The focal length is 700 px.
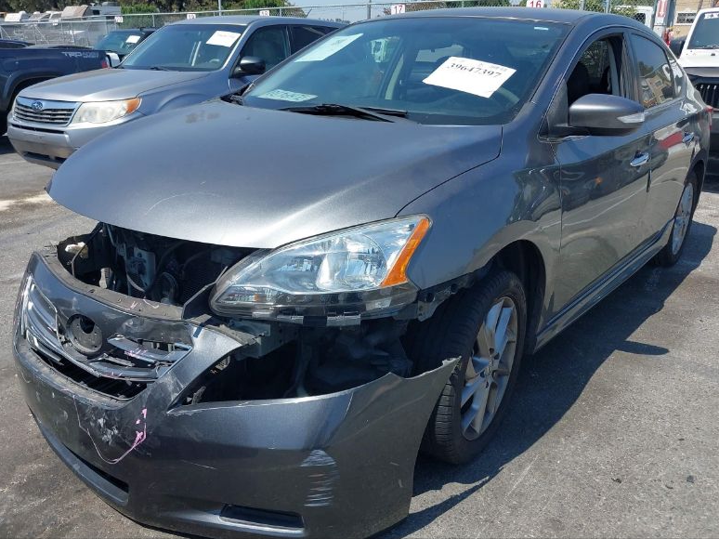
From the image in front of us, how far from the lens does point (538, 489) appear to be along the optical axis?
268 centimetres

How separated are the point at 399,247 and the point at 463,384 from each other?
0.65 meters

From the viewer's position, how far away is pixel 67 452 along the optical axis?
239 cm

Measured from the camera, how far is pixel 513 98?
300 cm

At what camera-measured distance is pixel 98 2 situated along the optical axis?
61.1 metres

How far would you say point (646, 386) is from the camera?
352cm

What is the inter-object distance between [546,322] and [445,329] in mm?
933

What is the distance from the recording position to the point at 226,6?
51462 millimetres

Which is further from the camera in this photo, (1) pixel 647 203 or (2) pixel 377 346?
(1) pixel 647 203

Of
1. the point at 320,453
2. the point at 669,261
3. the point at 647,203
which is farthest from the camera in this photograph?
the point at 669,261

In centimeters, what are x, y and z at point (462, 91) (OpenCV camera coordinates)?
(46, -80, 310)

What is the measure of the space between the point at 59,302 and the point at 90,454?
53 centimetres

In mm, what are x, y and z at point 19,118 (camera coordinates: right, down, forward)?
(-3588, -1591, 7316)

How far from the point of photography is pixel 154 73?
292 inches

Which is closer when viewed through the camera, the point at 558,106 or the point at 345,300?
the point at 345,300

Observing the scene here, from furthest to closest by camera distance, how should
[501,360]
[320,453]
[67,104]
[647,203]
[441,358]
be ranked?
[67,104] > [647,203] > [501,360] > [441,358] > [320,453]

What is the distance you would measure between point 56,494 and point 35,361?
0.55 meters

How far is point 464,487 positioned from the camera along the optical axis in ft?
8.72

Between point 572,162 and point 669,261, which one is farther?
point 669,261

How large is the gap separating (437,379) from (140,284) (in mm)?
1127

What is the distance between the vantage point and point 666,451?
297 cm

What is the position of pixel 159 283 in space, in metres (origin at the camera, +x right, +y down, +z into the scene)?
(-0.70, 0.05, 2.44)

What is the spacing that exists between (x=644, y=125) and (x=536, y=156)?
1359 mm
